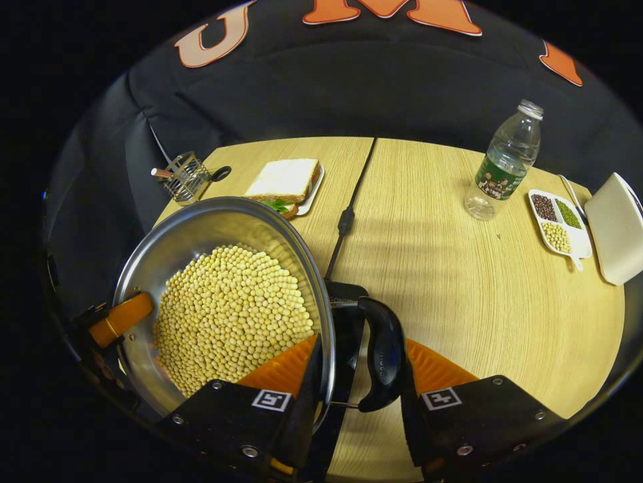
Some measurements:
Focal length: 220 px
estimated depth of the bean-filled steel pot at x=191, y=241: 22.1 cm
